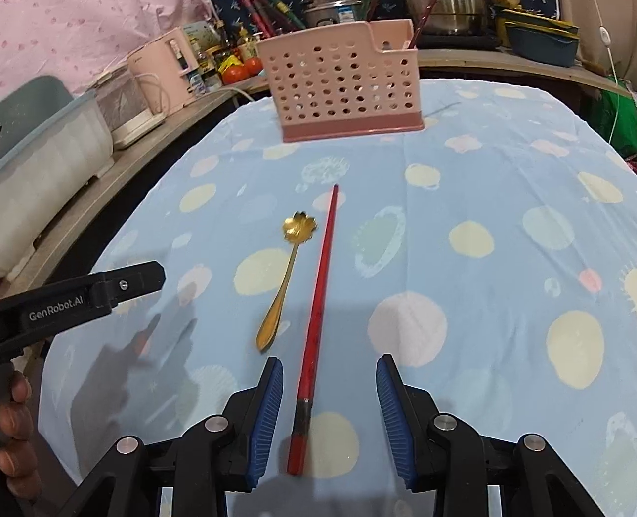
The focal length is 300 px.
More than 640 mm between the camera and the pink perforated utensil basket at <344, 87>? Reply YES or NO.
NO.

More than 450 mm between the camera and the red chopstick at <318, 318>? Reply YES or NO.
NO.

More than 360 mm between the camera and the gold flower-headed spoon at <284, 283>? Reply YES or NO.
NO.

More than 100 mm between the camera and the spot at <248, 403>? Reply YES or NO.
NO.

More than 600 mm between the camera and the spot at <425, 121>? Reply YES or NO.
NO.

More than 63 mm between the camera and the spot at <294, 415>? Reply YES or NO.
YES.

